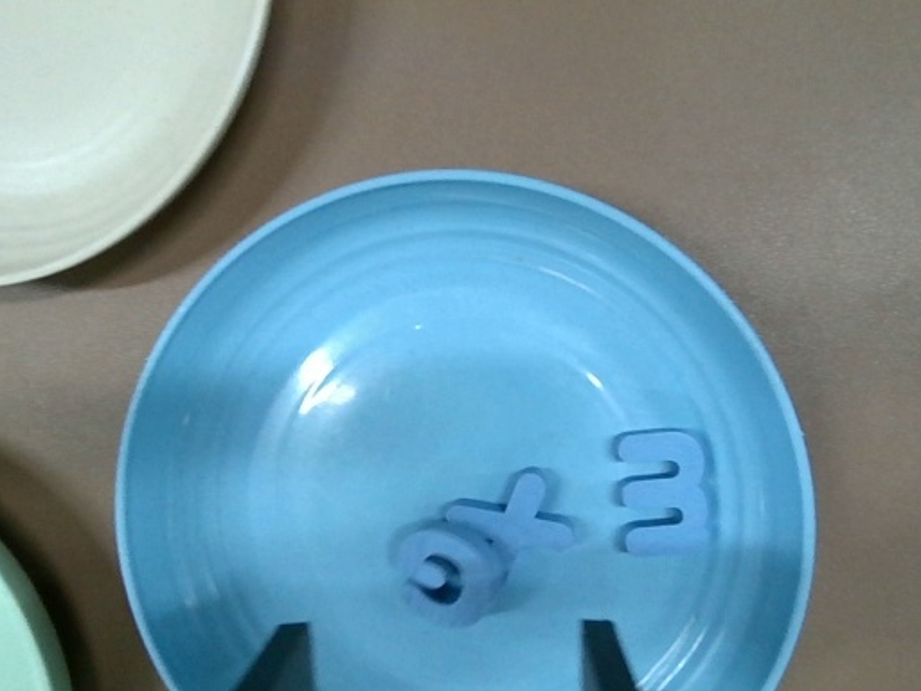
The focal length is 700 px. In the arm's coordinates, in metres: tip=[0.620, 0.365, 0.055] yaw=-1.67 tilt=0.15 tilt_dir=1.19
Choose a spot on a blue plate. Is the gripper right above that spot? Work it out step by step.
Blue plate: pixel (274, 358)
Spot straight below the gripper: (476, 580)
Gap right in the image ≈ -0.062 m
Gap up in the image ≈ 0.067 m
Image right, in the arm's axes = (cos(yaw), sin(yaw)) = (cos(-1.67), sin(-1.67)) = (-0.099, -0.995)
Image up, in the arm's axes = (-sin(yaw), cos(yaw)) = (0.995, -0.099)
Move = gap right × image right + gap up × image up = -0.062 × (-0.099, -0.995) + 0.067 × (0.995, -0.099) = (0.073, 0.055) m
New position = tip + move = (0.620, 0.365) + (0.073, 0.055) = (0.693, 0.420) m
Length of the move = √(0.073² + 0.055²) = 0.091 m
Lined up (within 0.02 m)? 0.091 ≥ 0.02, so no
